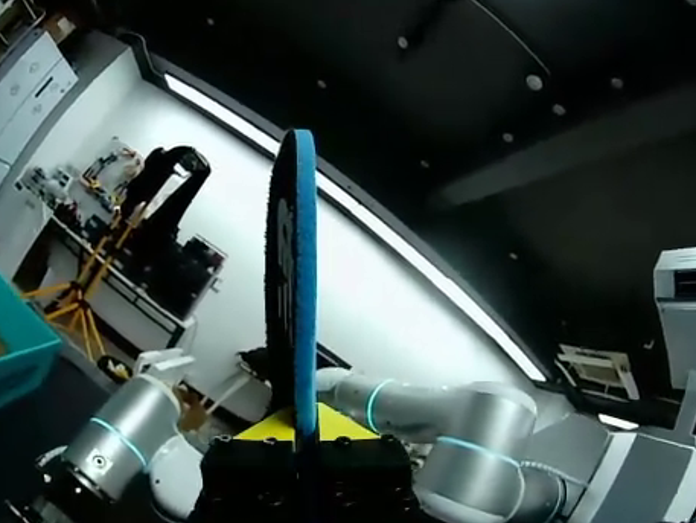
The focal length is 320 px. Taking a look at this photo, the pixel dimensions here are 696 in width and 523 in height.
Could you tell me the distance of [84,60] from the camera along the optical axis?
1.937m

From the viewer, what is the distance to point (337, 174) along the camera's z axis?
116.87 inches

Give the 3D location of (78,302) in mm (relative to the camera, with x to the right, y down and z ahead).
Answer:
(-1960, 273, 1736)

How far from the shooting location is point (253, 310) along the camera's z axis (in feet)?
9.711

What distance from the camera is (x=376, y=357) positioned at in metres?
3.378

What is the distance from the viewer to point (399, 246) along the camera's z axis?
329.0 centimetres

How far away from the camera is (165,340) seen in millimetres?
2657

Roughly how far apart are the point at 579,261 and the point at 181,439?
3444 millimetres

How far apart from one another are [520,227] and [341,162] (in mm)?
1898

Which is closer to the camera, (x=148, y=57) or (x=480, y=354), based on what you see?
(x=148, y=57)

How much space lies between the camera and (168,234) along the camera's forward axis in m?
2.067

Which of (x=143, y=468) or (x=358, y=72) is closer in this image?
(x=143, y=468)

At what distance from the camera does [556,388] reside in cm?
375.3

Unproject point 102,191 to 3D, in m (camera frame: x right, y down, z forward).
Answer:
(-2.437, -0.765, 2.508)

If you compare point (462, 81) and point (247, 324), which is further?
point (247, 324)

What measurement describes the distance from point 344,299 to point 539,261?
219.7 cm

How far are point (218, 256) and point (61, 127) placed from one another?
7.033 ft
